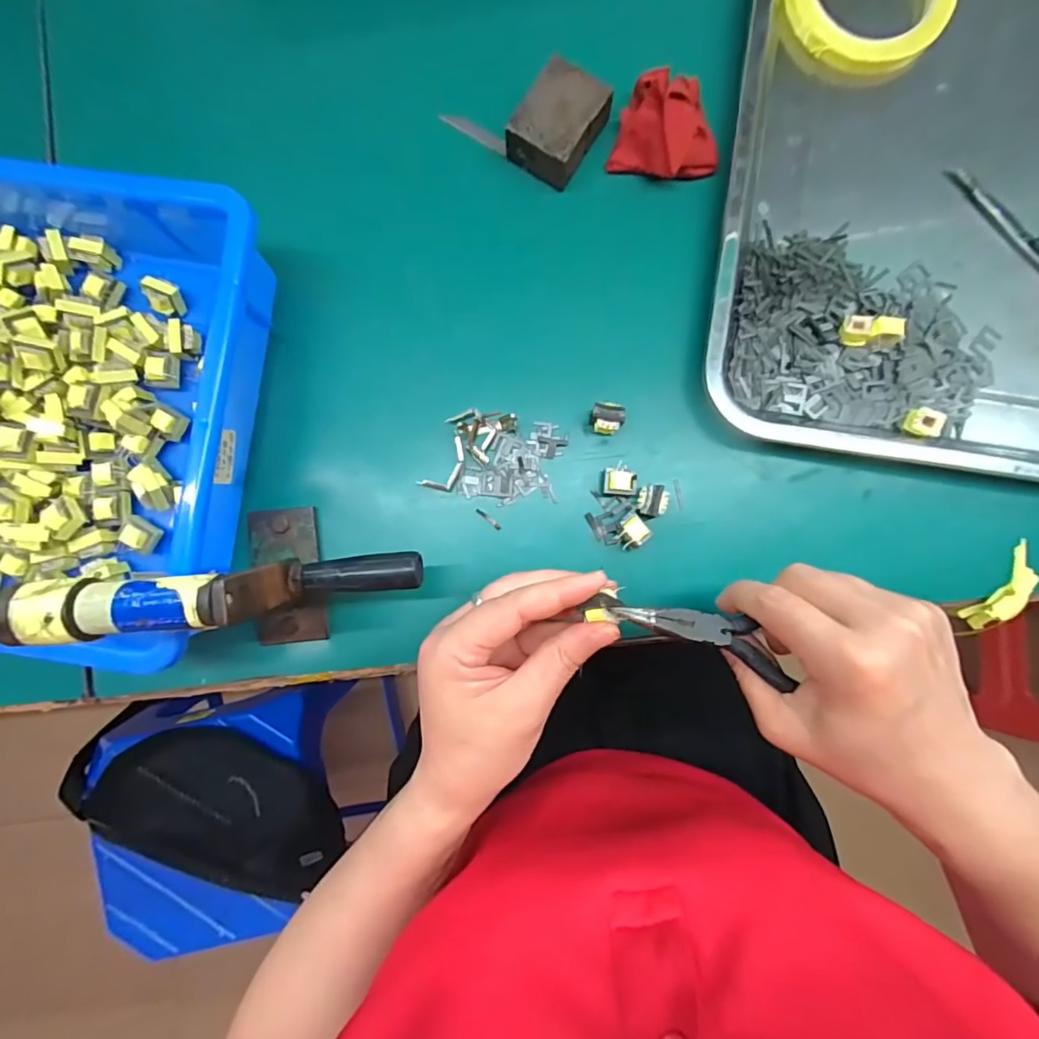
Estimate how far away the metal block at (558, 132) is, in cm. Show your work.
Edges: (588, 73), (526, 171)
True size ~ 7.0 cm
Apparent size = sqrt((588 - 526)**2 + (171 - 73)**2) = 116 px
Focal length ~ 510 px
Depth = focal length * true size / apparent size = 510 * 7.0 / 116 = 30.8 cm
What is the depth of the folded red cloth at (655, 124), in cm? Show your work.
Edges: (607, 161), (718, 161)
True size ~ 6.9 cm
Apparent size = 718 - 607 = 111 px
Depth = focal length * true size / apparent size = 510 * 6.9 / 111 = 31.7 cm
